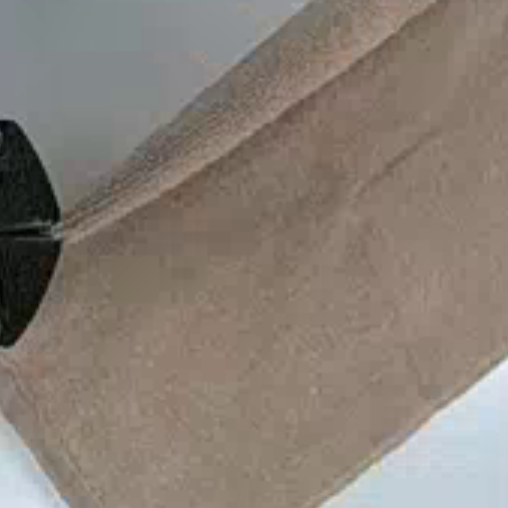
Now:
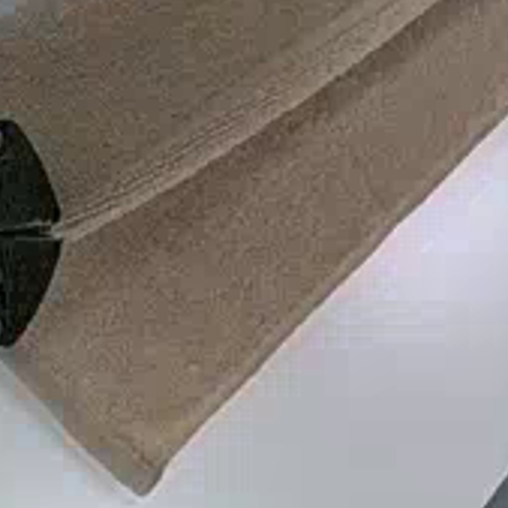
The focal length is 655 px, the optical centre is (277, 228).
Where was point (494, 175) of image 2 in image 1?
out of view
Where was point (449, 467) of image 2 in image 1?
out of view
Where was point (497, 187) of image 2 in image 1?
out of view
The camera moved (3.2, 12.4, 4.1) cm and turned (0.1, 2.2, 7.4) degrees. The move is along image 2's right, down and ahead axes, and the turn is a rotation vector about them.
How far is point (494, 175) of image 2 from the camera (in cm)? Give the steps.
Same point in image 1: out of view, so can't triangulate
Estimated depth ≈ 41.4 cm
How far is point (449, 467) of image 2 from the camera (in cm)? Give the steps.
Same point in image 1: out of view, so can't triangulate
Estimated depth ≈ 42.7 cm
